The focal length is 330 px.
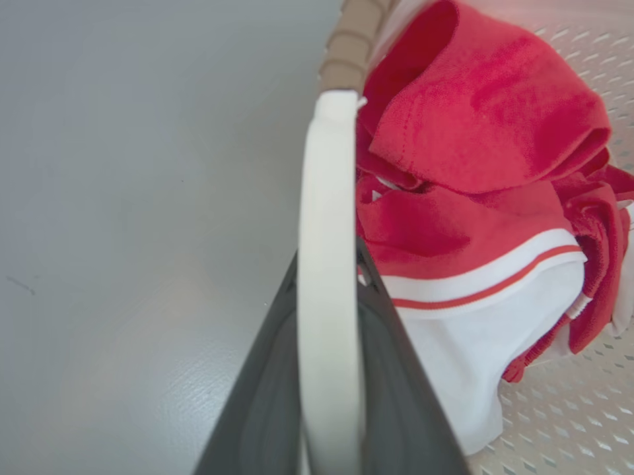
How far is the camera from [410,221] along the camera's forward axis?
130 millimetres

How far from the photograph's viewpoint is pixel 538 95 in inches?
5.01

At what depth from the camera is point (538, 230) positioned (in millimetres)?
136

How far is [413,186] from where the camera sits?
12.8 cm

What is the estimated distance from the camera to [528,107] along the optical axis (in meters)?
0.128

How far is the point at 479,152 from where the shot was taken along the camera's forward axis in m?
0.126
